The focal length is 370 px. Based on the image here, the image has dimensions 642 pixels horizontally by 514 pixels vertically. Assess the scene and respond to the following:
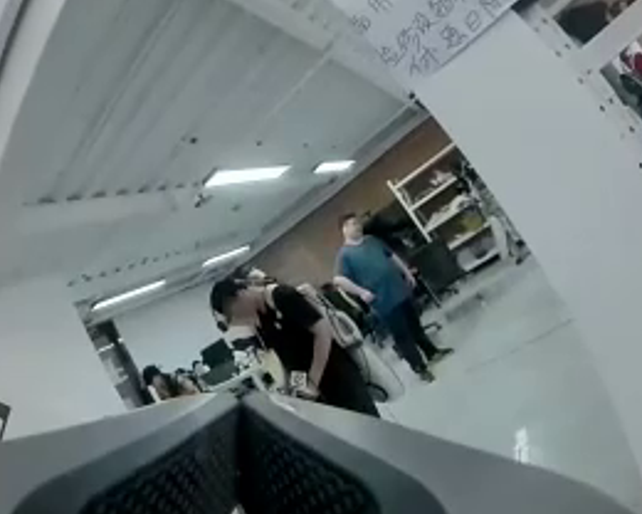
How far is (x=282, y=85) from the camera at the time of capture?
310.4cm

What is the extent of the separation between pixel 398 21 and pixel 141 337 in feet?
15.402

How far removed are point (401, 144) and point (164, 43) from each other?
11.515 ft

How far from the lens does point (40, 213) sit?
7.943 feet

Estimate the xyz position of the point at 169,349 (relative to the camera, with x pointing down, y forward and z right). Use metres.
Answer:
(1.202, 4.375, -1.871)

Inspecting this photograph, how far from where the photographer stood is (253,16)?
2093 millimetres

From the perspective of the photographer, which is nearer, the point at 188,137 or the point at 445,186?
the point at 188,137

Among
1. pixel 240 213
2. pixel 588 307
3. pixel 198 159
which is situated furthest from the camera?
pixel 240 213

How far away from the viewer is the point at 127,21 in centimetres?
153.6

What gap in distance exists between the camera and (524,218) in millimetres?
606

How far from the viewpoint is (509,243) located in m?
4.767

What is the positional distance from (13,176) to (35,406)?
2.483 meters

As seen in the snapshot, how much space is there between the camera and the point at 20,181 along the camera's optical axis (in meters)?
1.737

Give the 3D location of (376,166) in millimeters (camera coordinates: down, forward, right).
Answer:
(-1177, 4869, 751)

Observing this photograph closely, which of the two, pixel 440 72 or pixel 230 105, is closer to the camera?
pixel 440 72

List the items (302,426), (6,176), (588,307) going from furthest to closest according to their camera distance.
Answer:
(6,176), (588,307), (302,426)

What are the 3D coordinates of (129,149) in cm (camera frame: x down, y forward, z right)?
(-84.9, 260.5, -150.1)

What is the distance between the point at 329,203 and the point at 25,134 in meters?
3.747

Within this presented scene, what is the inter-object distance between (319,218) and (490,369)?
2.706 m

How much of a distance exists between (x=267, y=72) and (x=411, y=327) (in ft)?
9.506

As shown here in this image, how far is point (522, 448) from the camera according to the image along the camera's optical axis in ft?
6.858

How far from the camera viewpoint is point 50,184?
91.39 inches

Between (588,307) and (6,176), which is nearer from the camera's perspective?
(588,307)
